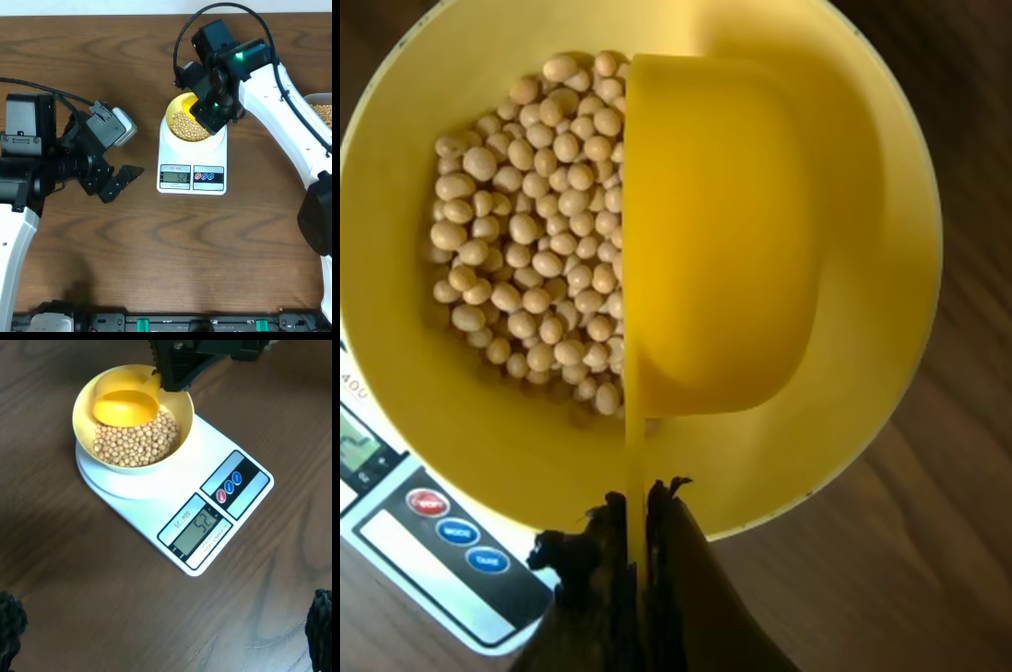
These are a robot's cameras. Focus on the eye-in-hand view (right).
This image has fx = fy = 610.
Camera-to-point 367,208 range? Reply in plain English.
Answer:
It's 11.8 cm away.
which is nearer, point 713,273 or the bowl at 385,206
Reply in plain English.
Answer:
Point 713,273 is the nearer one.
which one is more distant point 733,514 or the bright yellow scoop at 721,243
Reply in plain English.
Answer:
Point 733,514 is the farther one.
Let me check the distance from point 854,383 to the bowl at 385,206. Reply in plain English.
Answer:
About 10.6 cm, straight-line.
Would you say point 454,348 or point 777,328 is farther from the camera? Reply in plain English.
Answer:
Point 454,348 is the more distant one.
